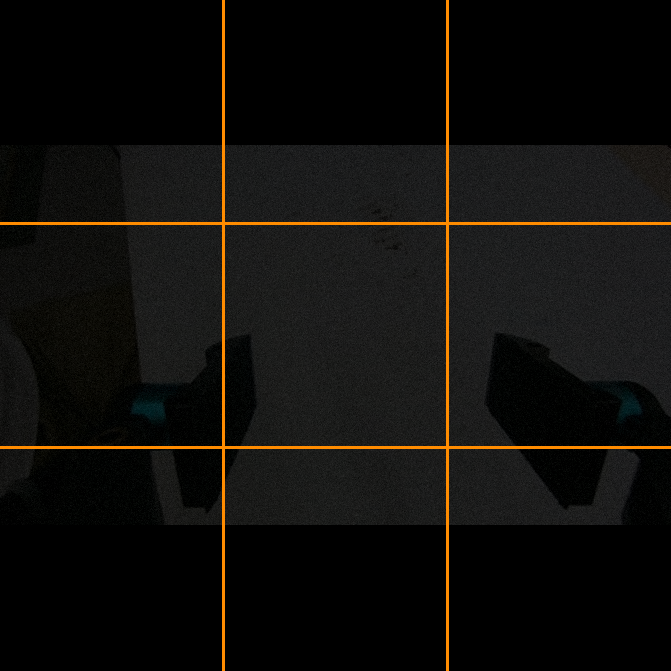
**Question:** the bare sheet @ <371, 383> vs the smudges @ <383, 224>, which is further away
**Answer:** the smudges

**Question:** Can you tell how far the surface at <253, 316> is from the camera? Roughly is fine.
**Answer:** approximately 11 inches

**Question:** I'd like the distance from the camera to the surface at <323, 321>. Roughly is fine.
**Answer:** approximately 11 inches

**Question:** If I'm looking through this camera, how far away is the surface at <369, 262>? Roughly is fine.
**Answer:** approximately 12 inches

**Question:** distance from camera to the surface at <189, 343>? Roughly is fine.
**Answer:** approximately 11 inches

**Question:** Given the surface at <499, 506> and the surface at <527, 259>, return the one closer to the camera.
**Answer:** the surface at <499, 506>

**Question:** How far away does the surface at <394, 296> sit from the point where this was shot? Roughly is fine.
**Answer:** approximately 12 inches

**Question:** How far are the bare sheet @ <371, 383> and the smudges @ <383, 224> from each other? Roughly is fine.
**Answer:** approximately 6 inches

